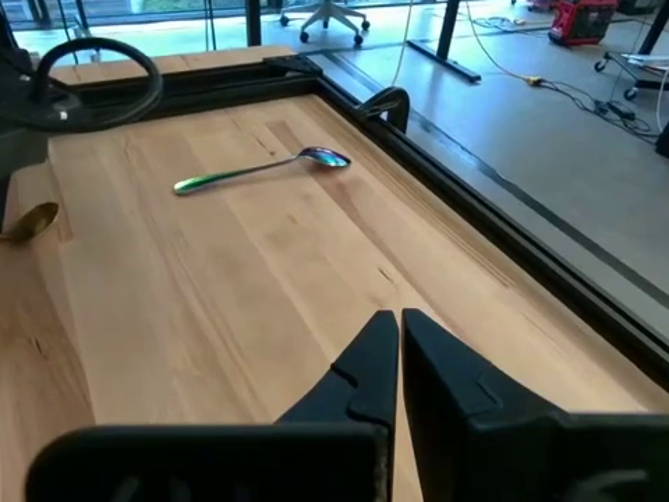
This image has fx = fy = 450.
Input: Any idea how far the spot at pixel (x=474, y=161) is from the spot at pixel (x=460, y=166) (meters)? Tell me briefly.
Output: Best guess: 0.10 m.
Input: Any idea how far the spot at pixel (x=296, y=156) is from the spot at pixel (x=124, y=350) (meters)? Tell me briefly.
Output: Best guess: 0.25 m.
Input: Any idea how far the spot at pixel (x=169, y=310) is from the spot at pixel (x=552, y=168) (meters)? Tell me briefly.
Output: Best guess: 2.28 m.
Input: what is distance of the spot at pixel (x=296, y=156) to the camera
[meters] Tell me briefly.
Output: The depth is 0.46 m.
Input: At what distance from the camera does the spot at pixel (x=591, y=89) appear (meters)? Tell me briefly.
Output: 2.96 m or so.
Input: What distance is the spot at pixel (x=460, y=166) from the camera at (meters)? Tell me briefly.
Output: Roughly 2.16 m from the viewpoint.
